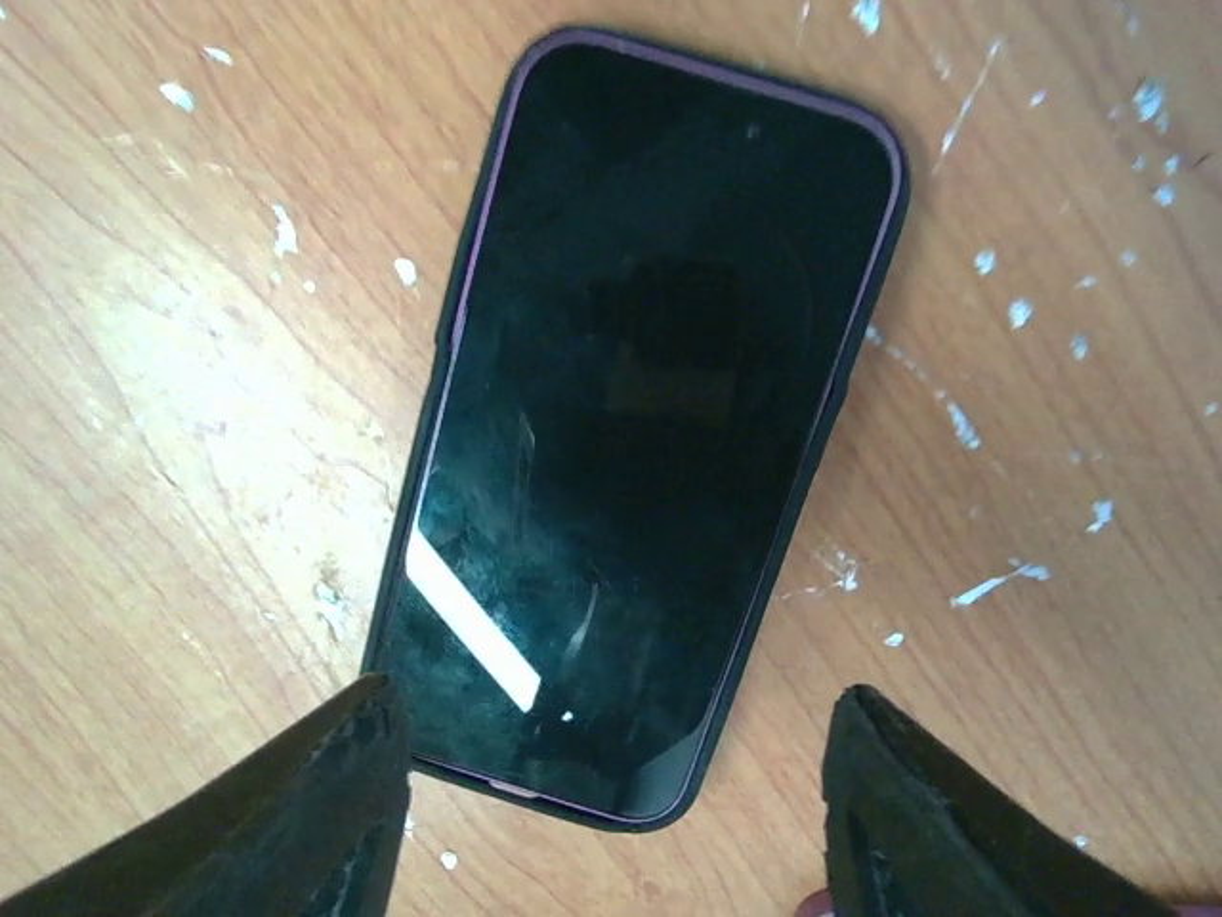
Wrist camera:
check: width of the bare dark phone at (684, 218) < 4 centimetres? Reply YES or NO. NO
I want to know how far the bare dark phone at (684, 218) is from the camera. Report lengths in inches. 5 inches, roughly.
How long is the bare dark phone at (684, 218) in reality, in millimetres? About 151 millimetres, I think.
